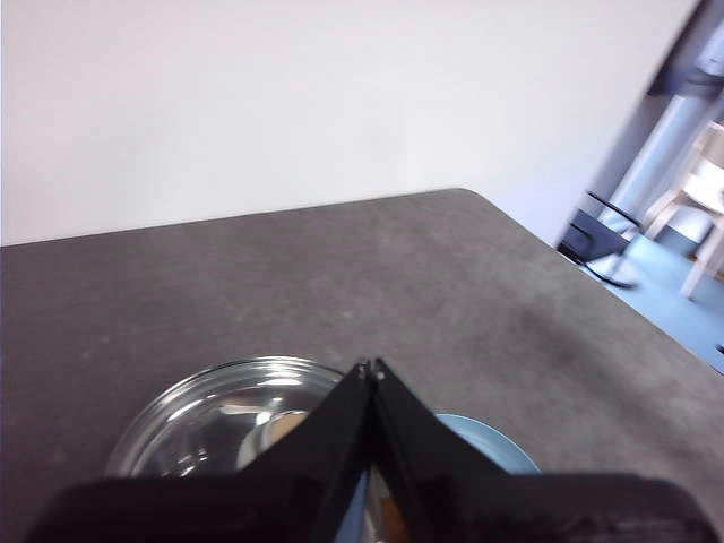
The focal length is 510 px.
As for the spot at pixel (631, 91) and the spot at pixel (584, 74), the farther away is the spot at pixel (631, 91).
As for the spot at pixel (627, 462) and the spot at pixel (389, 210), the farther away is the spot at pixel (389, 210).
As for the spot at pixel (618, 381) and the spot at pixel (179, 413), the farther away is the spot at pixel (618, 381).
